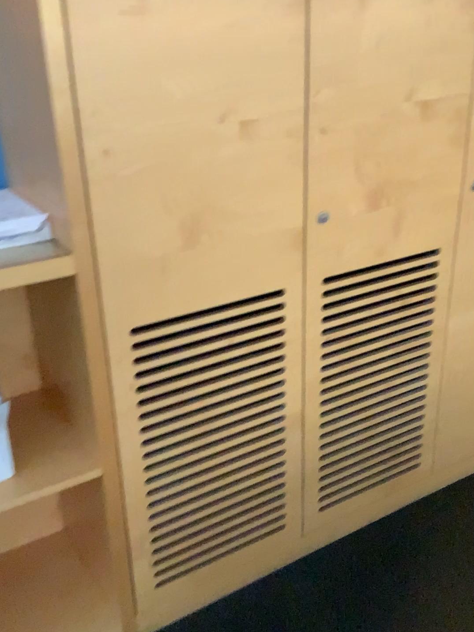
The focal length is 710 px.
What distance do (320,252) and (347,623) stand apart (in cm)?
99

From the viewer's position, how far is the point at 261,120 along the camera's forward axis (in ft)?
5.08

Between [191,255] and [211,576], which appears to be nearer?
[191,255]

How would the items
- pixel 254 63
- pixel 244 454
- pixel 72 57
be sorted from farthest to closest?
pixel 244 454 → pixel 254 63 → pixel 72 57

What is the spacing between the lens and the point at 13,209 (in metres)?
1.60

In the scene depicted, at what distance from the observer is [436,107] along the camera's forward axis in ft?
5.88

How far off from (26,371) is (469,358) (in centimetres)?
135

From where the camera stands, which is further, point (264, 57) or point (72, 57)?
point (264, 57)

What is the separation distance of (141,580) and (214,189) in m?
1.01

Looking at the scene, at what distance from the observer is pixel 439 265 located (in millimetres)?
2012

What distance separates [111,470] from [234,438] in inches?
13.0

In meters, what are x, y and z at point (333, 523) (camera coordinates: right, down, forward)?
(0.30, 0.64, 2.16)

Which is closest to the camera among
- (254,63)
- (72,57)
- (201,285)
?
(72,57)

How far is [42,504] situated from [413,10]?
1698mm

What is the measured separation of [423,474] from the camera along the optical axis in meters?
2.32

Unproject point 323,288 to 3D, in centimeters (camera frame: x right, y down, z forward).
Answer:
(23, -7, 182)

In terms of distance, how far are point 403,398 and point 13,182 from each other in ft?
4.14

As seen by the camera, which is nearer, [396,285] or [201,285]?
[201,285]

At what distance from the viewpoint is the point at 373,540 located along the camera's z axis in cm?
216

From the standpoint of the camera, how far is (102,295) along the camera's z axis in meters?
1.50

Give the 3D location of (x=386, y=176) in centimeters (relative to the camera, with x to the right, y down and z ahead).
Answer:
(38, -36, 179)

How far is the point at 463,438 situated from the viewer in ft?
7.78

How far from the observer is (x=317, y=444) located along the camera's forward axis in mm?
2008
